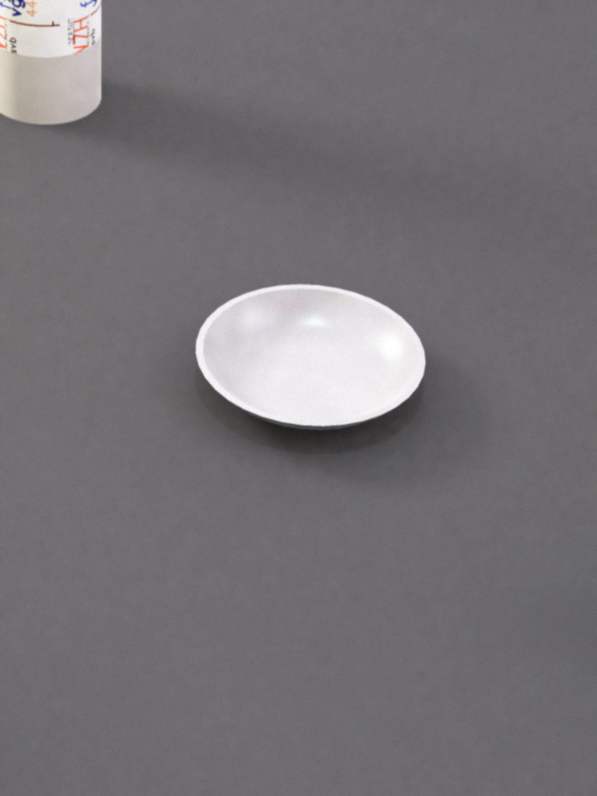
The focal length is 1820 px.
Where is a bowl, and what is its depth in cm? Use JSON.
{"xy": [310, 356], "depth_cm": 81.8}
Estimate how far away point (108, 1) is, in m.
1.079
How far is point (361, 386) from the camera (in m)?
0.804
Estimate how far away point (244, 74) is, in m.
1.022
